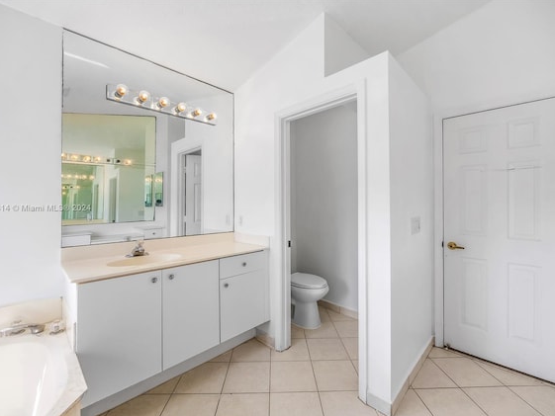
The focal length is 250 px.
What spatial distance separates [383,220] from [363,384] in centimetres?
102

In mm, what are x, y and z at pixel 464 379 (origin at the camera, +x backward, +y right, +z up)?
(-1750, 1300, -1196)

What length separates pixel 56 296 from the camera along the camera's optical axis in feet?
5.49

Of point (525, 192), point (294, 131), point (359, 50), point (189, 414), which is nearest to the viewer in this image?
point (189, 414)

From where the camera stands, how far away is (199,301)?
1771 millimetres

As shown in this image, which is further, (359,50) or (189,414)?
(359,50)

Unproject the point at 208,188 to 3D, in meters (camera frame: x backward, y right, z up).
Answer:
(-2.50, -0.68, 0.19)

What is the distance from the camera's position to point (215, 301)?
1.86 metres

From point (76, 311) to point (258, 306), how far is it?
1.24 meters

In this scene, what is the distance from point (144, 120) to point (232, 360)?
82.3 inches

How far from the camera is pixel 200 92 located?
2429 mm

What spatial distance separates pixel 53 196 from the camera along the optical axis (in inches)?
66.3

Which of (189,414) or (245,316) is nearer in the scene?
(189,414)

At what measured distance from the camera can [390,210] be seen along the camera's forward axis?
1480 millimetres

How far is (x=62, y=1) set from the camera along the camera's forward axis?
5.03 feet

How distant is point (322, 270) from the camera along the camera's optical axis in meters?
3.10

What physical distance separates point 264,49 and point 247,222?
149 centimetres

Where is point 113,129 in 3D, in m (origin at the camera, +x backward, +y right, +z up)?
(-1.98, -1.26, 0.60)

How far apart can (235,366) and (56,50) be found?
2.52m

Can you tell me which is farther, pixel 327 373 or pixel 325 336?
pixel 325 336

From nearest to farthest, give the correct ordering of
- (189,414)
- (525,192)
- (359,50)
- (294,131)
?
(189,414) < (525,192) < (359,50) < (294,131)

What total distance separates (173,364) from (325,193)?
2227mm

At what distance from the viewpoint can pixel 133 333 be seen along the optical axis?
148 centimetres
